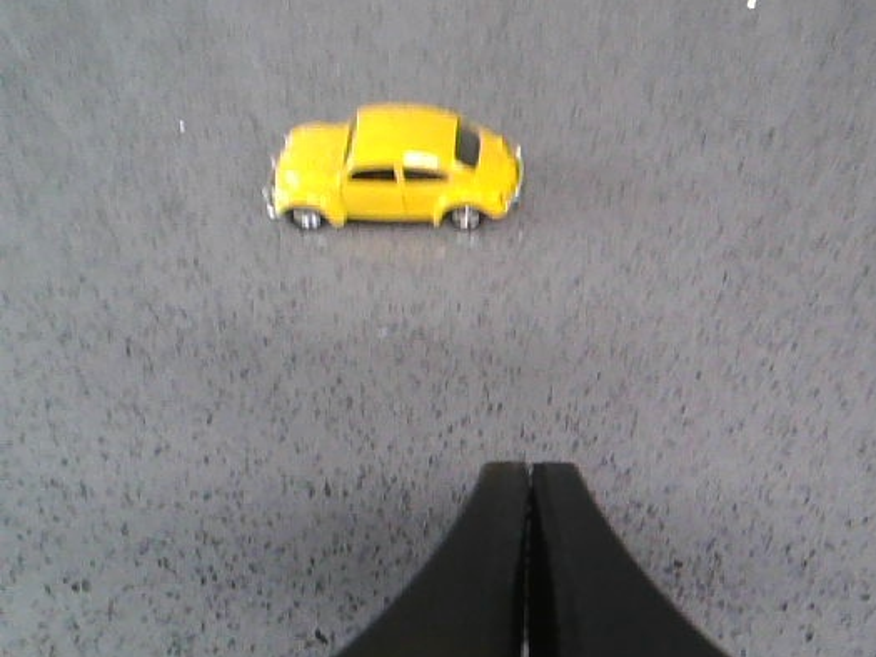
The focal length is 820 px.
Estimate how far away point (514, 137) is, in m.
0.384
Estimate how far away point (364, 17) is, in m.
0.432
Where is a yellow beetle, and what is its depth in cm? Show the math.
Position in the image: (397, 160)
Endpoints: (274, 166), (523, 166)
Size in pixels = 523 - 274 = 249 px
Actual size ~ 10.5 cm
Depth = focal length * actual size / size in pixels = 820 * 10.5 / 249 = 34.6 cm
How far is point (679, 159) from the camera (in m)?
0.375
